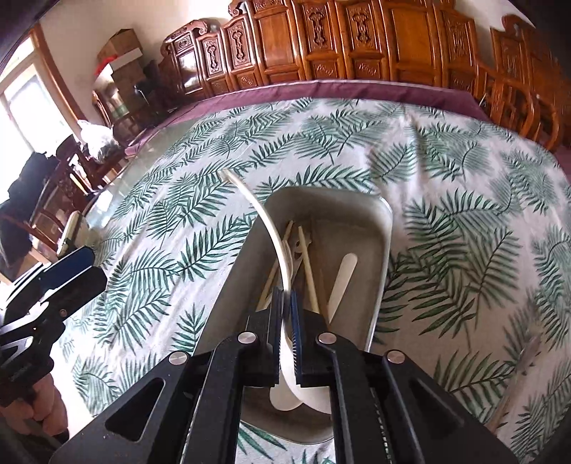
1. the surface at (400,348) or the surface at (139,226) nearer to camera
the surface at (400,348)
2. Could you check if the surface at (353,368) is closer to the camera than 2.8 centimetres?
no
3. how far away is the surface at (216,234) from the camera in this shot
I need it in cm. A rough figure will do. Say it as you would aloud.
twenty-eight centimetres
